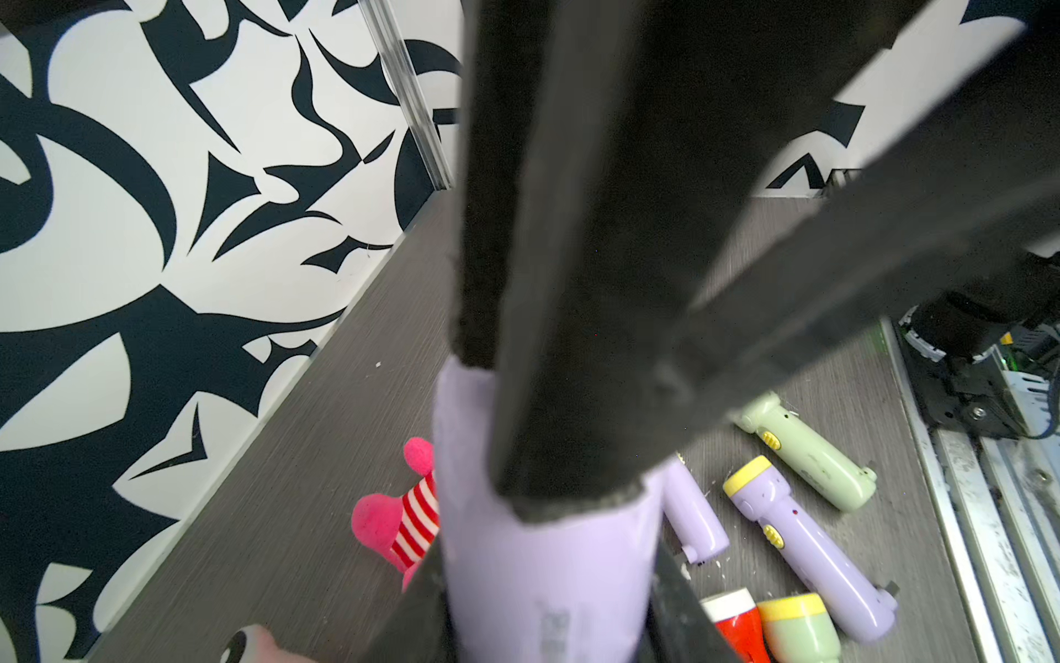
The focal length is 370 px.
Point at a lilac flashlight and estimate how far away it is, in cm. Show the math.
Position in the image: (863, 606)
Opposite edges: (792, 569), (828, 536)
Size in pixels = sqrt((828 - 792)**2 + (569 - 536)**2) = 49 px
Physical size ~ 3.5 cm
Distance = focal length * physical size / size in pixels = 370 * 3.5 / 49 = 26.4 cm
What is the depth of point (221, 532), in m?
0.40
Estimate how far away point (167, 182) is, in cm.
39.2
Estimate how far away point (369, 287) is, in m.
0.62
